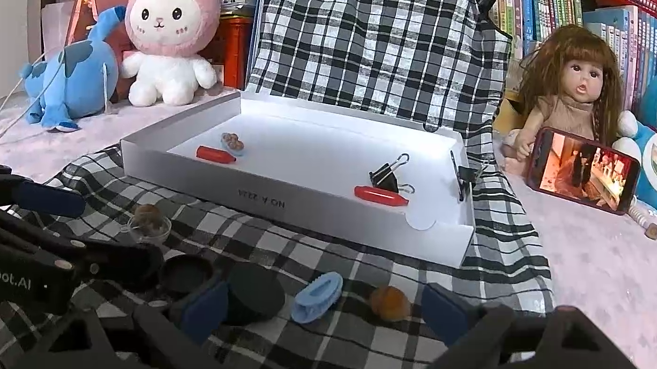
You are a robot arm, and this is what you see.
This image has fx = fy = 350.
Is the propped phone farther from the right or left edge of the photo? left
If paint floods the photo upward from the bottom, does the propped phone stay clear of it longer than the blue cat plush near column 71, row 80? no
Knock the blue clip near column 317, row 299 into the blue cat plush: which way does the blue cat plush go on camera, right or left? left
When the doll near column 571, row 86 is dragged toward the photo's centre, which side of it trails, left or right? right
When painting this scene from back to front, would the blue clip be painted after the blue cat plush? yes
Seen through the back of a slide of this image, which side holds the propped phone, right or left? left
